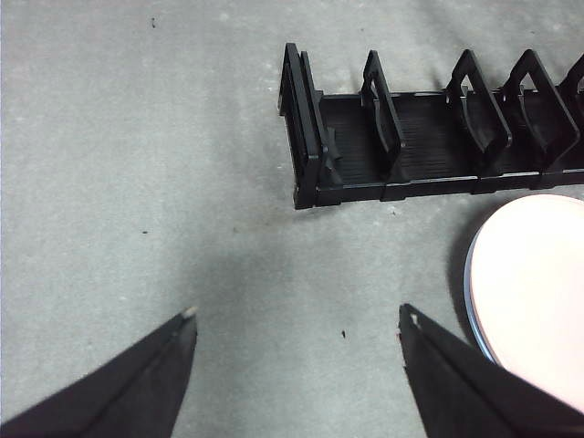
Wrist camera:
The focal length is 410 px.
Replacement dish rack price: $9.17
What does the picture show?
A robot gripper's view of a grey surface with a black slotted rack and a pale pink round plate on it.

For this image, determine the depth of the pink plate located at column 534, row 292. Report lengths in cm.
35.5 cm

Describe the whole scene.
A black rack with upright dividers sits on a speckled grey surface at the upper right, with a pale pink round plate just below it, cut off by the right edge. Two dark gripper fingers reach in from the bottom, and the left side of the surface is mostly bare apart from a few dark specks.

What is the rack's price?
$9.17

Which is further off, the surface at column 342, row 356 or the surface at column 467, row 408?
the surface at column 342, row 356

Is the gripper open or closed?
It is open.

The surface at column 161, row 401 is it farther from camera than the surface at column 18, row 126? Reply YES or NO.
NO

